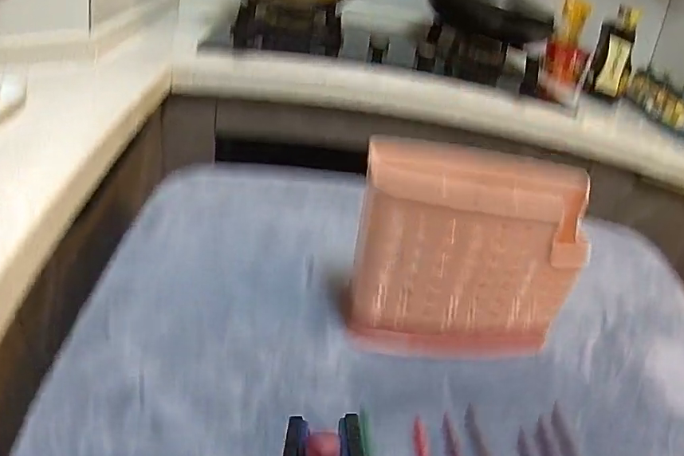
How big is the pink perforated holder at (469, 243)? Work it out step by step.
Actual size ≈ 16.6 cm
Edges: (458, 354), (485, 151)
Size in pixels = √((485 − 458)² + (354 − 151)²) = 205 px
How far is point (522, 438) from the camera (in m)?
0.339
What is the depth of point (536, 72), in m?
0.920
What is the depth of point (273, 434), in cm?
32.1
